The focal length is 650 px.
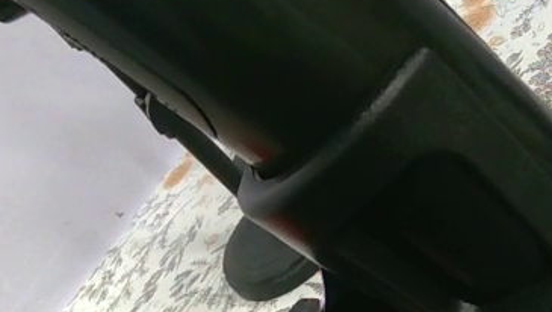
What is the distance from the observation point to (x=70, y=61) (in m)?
0.74

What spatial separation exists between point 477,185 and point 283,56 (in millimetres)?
27

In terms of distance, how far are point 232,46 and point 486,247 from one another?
3.9 cm

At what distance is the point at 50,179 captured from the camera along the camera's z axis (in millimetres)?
709

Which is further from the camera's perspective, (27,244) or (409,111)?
(27,244)

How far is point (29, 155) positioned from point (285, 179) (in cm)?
66.8

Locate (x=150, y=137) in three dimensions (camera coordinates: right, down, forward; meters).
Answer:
(-0.138, -0.019, 0.785)

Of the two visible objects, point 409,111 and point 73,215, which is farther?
point 73,215

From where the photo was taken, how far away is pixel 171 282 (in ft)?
1.83

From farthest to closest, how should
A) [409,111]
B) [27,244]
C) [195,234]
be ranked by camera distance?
[27,244] > [195,234] > [409,111]

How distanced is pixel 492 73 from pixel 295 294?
1.196ft

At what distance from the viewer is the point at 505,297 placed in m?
0.08

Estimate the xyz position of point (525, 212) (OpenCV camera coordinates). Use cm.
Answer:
(3.0, 0.7, 7.5)

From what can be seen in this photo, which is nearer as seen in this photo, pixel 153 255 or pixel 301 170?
pixel 301 170

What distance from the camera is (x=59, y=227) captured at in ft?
2.32

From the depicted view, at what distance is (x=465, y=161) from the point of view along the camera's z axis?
7.4 centimetres

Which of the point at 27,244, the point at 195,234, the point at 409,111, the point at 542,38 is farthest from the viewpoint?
the point at 27,244

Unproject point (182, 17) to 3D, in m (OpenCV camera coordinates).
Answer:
(-0.009, -0.014, 0.071)

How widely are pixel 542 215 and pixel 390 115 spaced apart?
2.3cm

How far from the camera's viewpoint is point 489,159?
0.243ft

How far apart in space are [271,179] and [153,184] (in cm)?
69.1

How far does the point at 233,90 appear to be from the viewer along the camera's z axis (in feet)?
0.24

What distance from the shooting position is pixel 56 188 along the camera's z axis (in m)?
0.71
